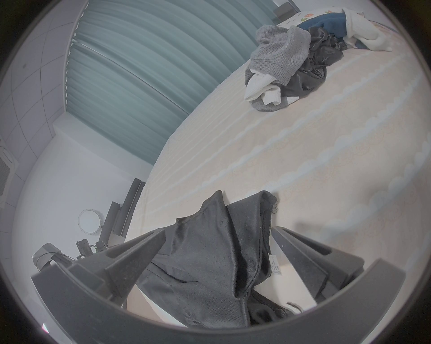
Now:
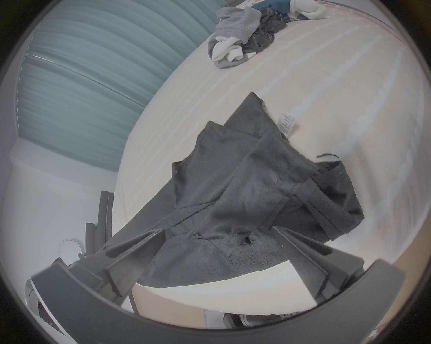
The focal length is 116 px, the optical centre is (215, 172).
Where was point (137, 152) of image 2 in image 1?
[167, 164]
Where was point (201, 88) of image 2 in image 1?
[229, 128]
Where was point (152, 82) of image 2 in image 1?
[198, 92]
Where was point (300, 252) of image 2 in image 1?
on the gripper
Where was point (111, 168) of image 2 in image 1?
[149, 161]
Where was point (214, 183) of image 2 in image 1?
[199, 261]
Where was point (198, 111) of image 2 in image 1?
[217, 162]
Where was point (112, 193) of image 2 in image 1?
[143, 183]
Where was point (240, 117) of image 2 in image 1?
[241, 212]
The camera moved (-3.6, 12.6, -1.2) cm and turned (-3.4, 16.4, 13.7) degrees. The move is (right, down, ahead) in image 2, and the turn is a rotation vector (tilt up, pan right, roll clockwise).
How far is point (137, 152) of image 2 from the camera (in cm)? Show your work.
Match in image 1: (167, 164)
Lens distortion: too large to triangulate
Depth by eye ≈ 60.0 cm
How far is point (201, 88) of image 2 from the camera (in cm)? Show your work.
Match in image 1: (229, 128)
Lens distortion: too large to triangulate
Depth by eye ≈ 31.5 cm
